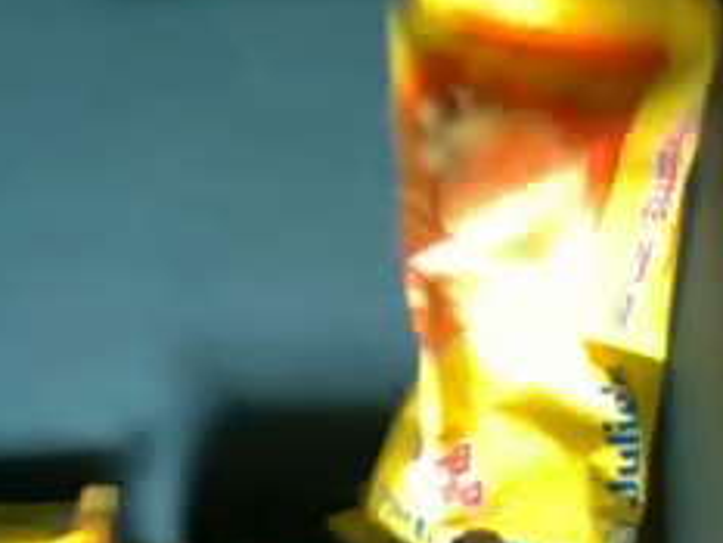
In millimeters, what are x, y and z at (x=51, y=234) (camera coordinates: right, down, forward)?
(-62, -8, 207)

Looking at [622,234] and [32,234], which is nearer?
[622,234]

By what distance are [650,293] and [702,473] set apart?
2.9 centimetres

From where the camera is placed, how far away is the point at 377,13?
18.4cm

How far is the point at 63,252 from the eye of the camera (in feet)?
0.68

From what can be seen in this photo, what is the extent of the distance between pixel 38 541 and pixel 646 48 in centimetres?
15.2

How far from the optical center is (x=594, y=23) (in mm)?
141

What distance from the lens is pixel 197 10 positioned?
189 millimetres

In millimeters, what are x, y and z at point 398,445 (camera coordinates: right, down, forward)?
(7, 29, 172)

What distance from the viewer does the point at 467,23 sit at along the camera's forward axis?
0.522 ft

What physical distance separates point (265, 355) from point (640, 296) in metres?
0.08

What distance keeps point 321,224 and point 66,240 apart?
0.172 feet

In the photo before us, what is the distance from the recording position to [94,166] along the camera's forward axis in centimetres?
20.1

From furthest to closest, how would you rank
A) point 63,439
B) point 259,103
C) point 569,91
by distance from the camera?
point 63,439, point 259,103, point 569,91

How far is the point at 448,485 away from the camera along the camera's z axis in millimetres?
162

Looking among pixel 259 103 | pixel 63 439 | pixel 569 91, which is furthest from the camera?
pixel 63 439

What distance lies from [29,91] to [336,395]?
3.35 inches

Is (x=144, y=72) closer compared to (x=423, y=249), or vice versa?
(x=423, y=249)

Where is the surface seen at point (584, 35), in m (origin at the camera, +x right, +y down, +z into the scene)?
(0.032, -0.034, 0.142)

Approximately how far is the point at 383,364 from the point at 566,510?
0.06 m

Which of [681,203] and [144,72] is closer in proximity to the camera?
[681,203]

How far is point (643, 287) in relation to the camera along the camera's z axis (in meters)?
0.15

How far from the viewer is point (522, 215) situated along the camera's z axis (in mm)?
143
